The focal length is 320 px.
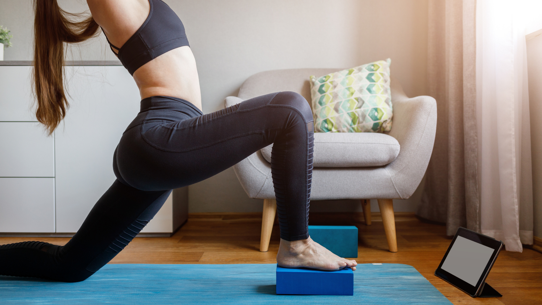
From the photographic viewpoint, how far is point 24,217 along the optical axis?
5.20 feet

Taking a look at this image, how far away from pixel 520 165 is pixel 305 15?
1.47 m

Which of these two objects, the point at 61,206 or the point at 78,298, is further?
the point at 61,206

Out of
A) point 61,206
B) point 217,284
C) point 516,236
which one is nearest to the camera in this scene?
point 217,284

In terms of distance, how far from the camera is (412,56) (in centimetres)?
212

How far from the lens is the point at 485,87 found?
4.66ft

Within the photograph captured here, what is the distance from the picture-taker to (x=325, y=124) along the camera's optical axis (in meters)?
1.69

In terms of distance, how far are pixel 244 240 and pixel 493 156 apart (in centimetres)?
119

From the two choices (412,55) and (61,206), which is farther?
(412,55)

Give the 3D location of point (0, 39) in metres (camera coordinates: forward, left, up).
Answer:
(1.88, 1.58, 0.66)

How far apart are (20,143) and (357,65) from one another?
196 centimetres

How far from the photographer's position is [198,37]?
2.10m

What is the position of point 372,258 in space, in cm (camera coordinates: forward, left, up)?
(128, -40, -42)

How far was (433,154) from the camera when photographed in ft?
6.03

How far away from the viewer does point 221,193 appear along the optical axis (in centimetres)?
208

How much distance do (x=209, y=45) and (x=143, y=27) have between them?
1392mm

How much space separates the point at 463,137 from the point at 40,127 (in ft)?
6.84

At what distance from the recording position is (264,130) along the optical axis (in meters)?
0.76

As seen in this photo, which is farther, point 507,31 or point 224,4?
point 224,4

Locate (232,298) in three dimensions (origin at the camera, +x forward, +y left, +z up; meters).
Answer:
(0.87, 0.10, -0.40)

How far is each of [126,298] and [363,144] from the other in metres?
0.99

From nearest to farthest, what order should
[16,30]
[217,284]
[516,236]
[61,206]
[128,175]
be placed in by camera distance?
[128,175], [217,284], [516,236], [61,206], [16,30]

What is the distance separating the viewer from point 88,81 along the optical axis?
1.61m
